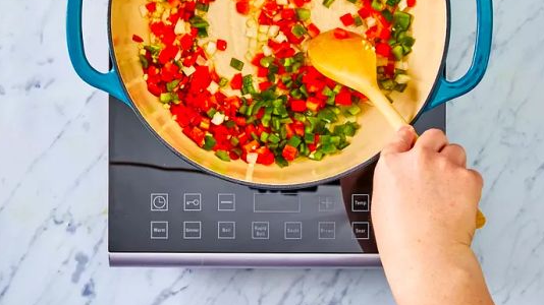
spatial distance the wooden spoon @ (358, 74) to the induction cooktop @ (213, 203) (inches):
6.8
